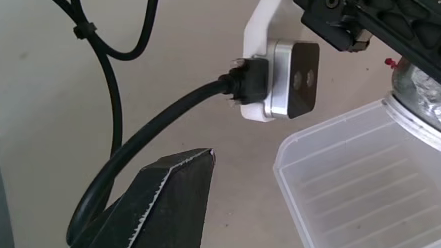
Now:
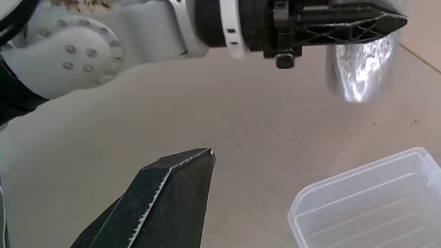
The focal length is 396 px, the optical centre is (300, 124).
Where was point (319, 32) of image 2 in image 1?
moved
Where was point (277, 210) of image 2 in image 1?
[265, 162]
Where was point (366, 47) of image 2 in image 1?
moved
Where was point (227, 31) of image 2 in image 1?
moved
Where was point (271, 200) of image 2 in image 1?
[259, 152]
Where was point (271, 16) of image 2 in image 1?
moved
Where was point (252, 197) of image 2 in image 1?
[240, 150]
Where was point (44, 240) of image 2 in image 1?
[39, 201]
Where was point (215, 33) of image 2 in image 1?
moved
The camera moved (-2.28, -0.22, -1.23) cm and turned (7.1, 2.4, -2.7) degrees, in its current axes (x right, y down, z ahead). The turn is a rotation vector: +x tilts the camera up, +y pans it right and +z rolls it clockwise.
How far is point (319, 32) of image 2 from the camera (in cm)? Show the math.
Match in image 1: it moved, so can't triangulate
Depth by eye ≈ 24.6 cm
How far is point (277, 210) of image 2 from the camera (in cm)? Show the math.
Match in image 1: (265, 162)
Lens distortion: small
Corrected for the turn = (265, 162) rotated by (-7.1, -2.4, 2.7) degrees = (244, 211)
Shift in x = 244 − 277 = -33 px
Pixels from centre = 244 − 300 = -56 px
Depth = (focal length × move right − pixels from centre × move ahead) ÷ shift = (396 × (-2.28) − (-56) × (-1.23)) ÷ (-33) = (-902.88 − 68.88) ÷ (-33) = -971.76 ÷ (-33) = 29.4 cm
